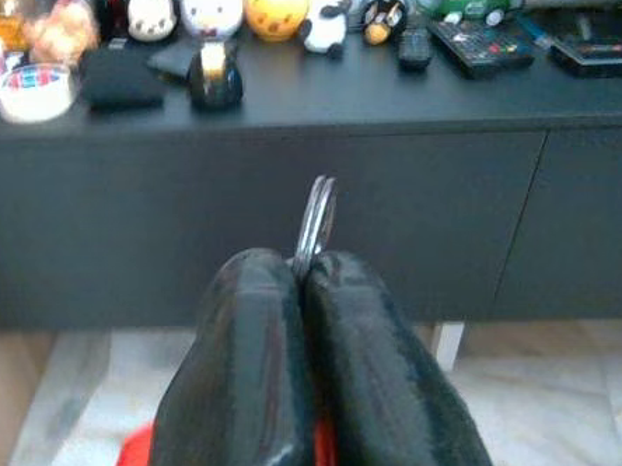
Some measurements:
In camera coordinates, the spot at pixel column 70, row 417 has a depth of 38.6 inches.
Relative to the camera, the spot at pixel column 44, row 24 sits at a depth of 31.0 inches.
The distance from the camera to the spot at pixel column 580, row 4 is 35.4 inches.
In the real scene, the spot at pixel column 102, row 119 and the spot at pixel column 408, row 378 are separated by 27.2 inches, point to point.
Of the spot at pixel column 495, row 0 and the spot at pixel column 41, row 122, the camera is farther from the spot at pixel column 495, row 0.
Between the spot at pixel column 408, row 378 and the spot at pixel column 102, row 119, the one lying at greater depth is the spot at pixel column 102, row 119.
